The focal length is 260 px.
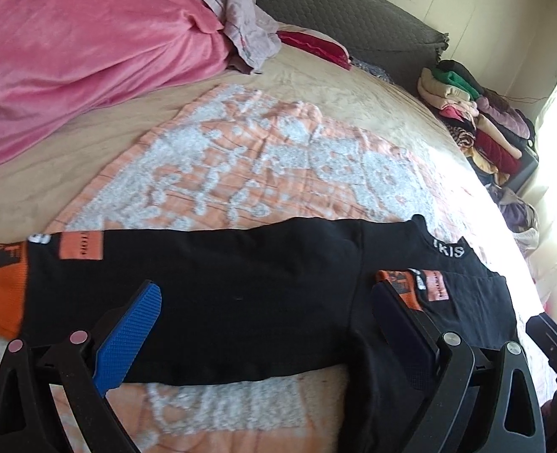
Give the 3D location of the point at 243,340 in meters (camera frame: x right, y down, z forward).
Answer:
(-0.025, 0.085, 0.178)

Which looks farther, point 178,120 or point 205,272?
point 178,120

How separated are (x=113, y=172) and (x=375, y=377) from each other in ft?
1.065

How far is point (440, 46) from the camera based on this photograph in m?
1.335

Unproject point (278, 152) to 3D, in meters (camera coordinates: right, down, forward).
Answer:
(0.001, -0.111, 0.380)

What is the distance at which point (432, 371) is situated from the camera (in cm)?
6.0

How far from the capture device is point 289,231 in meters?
0.244

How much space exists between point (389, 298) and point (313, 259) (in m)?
0.143

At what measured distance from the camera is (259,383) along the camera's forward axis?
0.552 feet

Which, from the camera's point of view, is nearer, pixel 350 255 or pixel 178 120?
pixel 350 255

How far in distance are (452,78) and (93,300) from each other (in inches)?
78.14

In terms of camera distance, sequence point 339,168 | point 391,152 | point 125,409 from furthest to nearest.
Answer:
point 391,152
point 339,168
point 125,409

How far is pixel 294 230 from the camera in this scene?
24.5 centimetres

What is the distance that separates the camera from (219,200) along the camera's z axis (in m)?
0.270

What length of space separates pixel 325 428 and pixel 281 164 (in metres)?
0.324

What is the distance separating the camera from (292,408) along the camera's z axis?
0.159 meters

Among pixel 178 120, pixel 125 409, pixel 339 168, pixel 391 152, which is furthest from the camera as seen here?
pixel 391 152

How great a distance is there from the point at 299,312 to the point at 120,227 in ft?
0.575

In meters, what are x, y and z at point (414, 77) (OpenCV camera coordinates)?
(1.058, -1.109, 1.537)

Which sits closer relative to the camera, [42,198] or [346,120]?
[42,198]

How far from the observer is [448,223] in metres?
0.440

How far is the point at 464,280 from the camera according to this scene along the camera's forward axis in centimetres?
31.6

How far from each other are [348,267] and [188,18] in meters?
0.483
